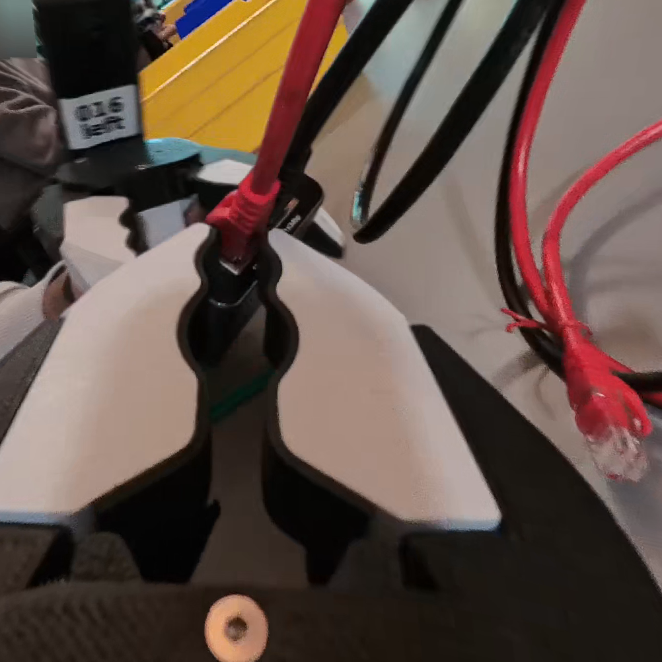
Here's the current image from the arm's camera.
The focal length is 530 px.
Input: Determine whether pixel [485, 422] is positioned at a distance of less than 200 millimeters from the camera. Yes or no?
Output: yes
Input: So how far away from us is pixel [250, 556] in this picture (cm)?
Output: 20.7 centimeters
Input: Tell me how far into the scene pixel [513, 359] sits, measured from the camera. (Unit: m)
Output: 0.212 meters
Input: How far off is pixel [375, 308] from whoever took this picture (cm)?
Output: 10.4 centimeters
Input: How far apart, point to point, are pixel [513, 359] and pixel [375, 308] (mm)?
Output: 123 millimeters
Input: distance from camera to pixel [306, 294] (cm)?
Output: 10.4 centimeters
